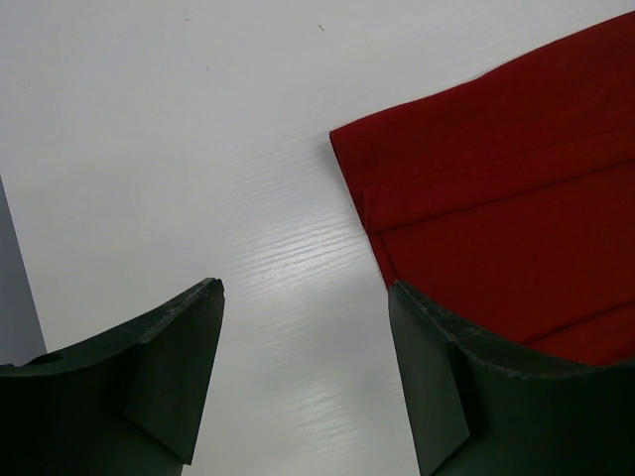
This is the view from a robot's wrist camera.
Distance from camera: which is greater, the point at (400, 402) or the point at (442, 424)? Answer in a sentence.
Checking the point at (400, 402) against the point at (442, 424), the farther from the camera turns out to be the point at (400, 402).
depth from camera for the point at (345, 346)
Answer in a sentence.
Along the camera's viewing axis, the point at (345, 346) is 10.9 in out.
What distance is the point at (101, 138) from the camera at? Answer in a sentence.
The camera is separated from the point at (101, 138) by 12.0 in.
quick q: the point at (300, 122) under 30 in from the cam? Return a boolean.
True
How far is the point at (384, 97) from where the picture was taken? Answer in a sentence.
Along the camera's viewing axis, the point at (384, 97) is 11.4 in out.
